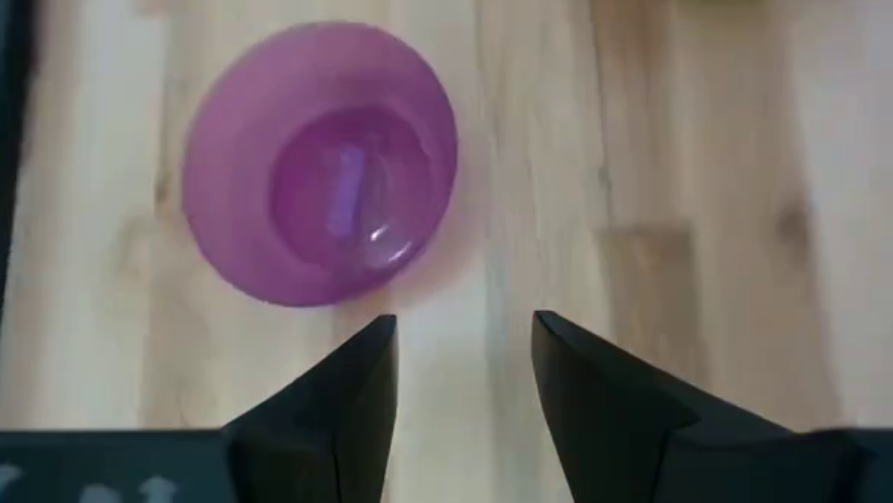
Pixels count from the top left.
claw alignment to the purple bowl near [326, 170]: Left: 5.5 cm, then up: 1.1 cm
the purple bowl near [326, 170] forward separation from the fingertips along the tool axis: 13.8 cm
